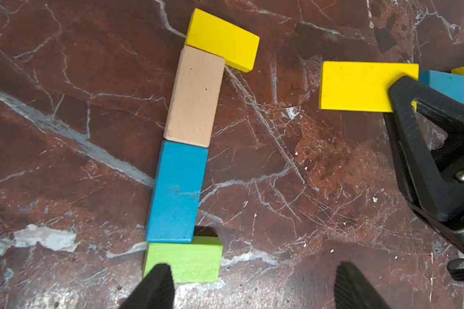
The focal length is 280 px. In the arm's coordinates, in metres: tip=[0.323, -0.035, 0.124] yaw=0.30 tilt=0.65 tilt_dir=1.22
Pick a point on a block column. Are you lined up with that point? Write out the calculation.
Block column: at (179, 191)
Where the gripper would land if lowered straight down: (192, 207)
Offset right in the image ≈ -0.008 m
Offset up in the image ≈ 0.010 m
Image right, in the arm's axes = (cos(yaw), sin(yaw)) = (cos(0.30), sin(0.30)) = (0.955, 0.296)
Image up, in the arm's axes = (-sin(yaw), cos(yaw)) = (-0.296, 0.955)
Move = offset right × image right + offset up × image up = -0.008 × (0.955, 0.296) + 0.010 × (-0.296, 0.955) = (-0.011, 0.007) m
Goal = tip + move = (0.323, -0.035) + (-0.011, 0.007) = (0.312, -0.028) m
Length of the move = √((-0.011)² + 0.007²) = 0.013 m
Lined up (within 0.02 m)? 0.013 < 0.02, so yes
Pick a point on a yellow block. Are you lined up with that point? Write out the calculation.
Yellow block: at (352, 87)
Where the gripper would land if lowered straight down: (192, 207)
Offset right in the image ≈ 0.094 m
Offset up in the image ≈ 0.073 m
Image right, in the arm's axes = (cos(yaw), sin(yaw)) = (cos(0.30), sin(0.30)) = (0.955, 0.296)
Image up, in the arm's axes = (-sin(yaw), cos(yaw)) = (-0.296, 0.955)
Move = offset right × image right + offset up × image up = 0.094 × (0.955, 0.296) + 0.073 × (-0.296, 0.955) = (0.068, 0.098) m
Goal = tip + move = (0.323, -0.035) + (0.068, 0.098) = (0.391, 0.063) m
Length of the move = √(0.068² + 0.098²) = 0.119 m
Lined up (within 0.02 m)? 0.119 ≥ 0.02, so no
